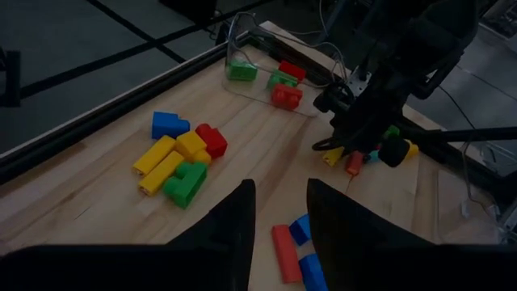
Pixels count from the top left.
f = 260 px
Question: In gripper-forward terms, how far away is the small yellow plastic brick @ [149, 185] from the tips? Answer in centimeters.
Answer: 22.0cm

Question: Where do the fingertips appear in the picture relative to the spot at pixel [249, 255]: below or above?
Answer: above

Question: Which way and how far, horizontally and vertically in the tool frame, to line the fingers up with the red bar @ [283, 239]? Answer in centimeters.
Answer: 2.1cm to the right / 19.4cm down

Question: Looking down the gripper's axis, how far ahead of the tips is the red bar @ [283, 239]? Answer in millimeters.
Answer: 208mm

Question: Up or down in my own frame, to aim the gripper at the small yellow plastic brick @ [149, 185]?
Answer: down

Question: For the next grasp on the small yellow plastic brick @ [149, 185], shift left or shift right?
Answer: left

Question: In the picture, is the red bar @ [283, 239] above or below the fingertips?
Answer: below

